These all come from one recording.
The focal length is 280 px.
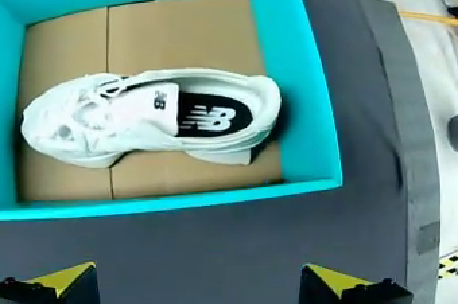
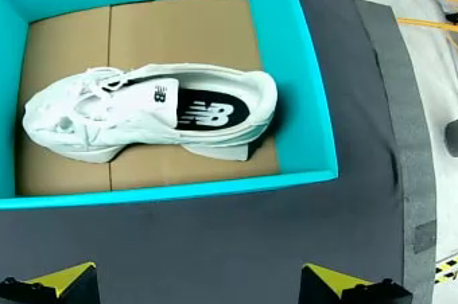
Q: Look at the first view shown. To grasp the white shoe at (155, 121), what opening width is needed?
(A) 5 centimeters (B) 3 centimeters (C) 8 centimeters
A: C
